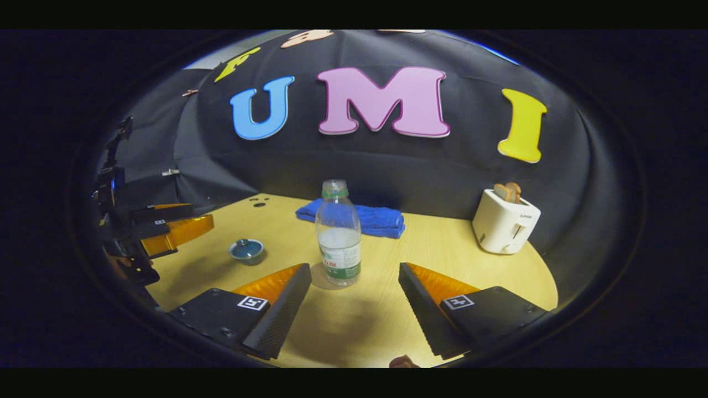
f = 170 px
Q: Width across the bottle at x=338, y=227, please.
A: About 6.1 cm, judging by the image.
